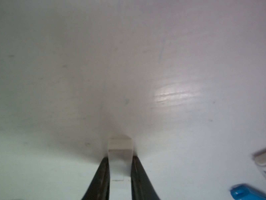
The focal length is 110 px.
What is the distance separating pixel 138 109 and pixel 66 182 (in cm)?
10.4

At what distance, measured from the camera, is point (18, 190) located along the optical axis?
10.4 centimetres

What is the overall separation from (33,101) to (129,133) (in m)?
0.059

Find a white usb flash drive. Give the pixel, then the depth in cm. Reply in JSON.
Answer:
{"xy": [120, 146], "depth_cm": 7.5}

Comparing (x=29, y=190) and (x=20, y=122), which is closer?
(x=20, y=122)

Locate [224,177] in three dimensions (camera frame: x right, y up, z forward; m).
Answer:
(0.081, -0.064, 0.109)

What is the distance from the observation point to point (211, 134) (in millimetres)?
80

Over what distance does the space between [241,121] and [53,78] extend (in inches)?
4.30

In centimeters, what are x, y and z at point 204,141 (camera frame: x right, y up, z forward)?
(4.9, -2.6, 8.3)

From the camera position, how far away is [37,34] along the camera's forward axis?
0.139 feet

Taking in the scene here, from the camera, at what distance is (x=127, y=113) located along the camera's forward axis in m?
0.067

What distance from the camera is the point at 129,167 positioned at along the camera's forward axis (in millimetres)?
85

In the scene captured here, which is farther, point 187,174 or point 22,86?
point 187,174

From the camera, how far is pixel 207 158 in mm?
93

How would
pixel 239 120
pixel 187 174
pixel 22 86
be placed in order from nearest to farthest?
pixel 22 86, pixel 239 120, pixel 187 174

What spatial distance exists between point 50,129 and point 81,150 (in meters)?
0.026

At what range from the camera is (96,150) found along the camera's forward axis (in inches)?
3.23

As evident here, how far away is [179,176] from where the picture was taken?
10.5cm
